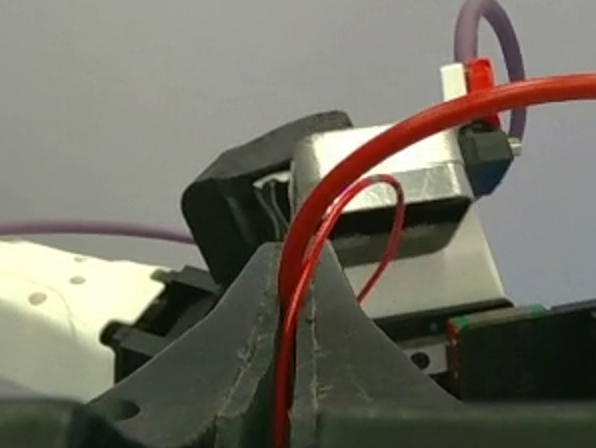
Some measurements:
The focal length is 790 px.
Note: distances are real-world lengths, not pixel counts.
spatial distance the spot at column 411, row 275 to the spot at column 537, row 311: 3.7 centimeters
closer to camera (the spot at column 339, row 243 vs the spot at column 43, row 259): the spot at column 339, row 243
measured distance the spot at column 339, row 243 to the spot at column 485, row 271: 4.9 centimeters
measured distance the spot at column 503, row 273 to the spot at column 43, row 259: 46.1 centimeters
